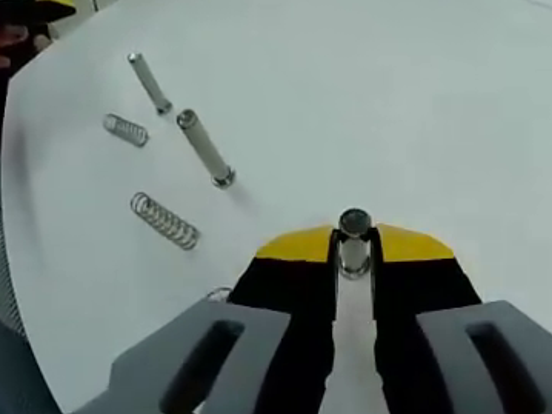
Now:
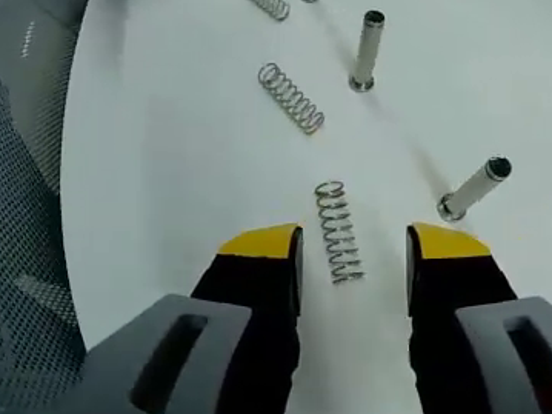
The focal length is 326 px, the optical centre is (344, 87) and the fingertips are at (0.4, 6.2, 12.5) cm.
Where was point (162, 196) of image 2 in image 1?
[102, 342]
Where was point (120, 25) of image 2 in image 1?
[29, 198]
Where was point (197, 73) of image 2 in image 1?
[91, 223]
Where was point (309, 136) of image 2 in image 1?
[190, 251]
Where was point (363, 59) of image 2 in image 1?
[205, 156]
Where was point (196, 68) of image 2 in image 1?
[89, 219]
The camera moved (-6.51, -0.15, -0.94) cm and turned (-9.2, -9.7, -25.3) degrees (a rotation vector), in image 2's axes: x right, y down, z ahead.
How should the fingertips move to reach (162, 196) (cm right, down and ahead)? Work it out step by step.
Same point in image 1: (102, 342)
Lens distortion: too large to triangulate
Depth by eye ~ 15.3 cm
Right of the camera ~ -10.1 cm
Down from the camera ~ 6.0 cm
From the fingertips = (right, down, depth) - fingertips = (-10.1, 6.0, 15.3) - (0.4, 6.2, 12.5) = (-10.5, -0.2, 2.8) cm
Between the fingers? no
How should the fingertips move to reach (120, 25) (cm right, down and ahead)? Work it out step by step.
Same point in image 1: (29, 198)
Lens distortion: too large to triangulate
Depth by eye ~ 23.6 cm
Right of the camera ~ -19.8 cm
Down from the camera ~ -5.5 cm
From the fingertips = (right, down, depth) - fingertips = (-19.8, -5.5, 23.6) - (0.4, 6.2, 12.5) = (-20.2, -11.7, 11.1) cm
Between the fingers? no
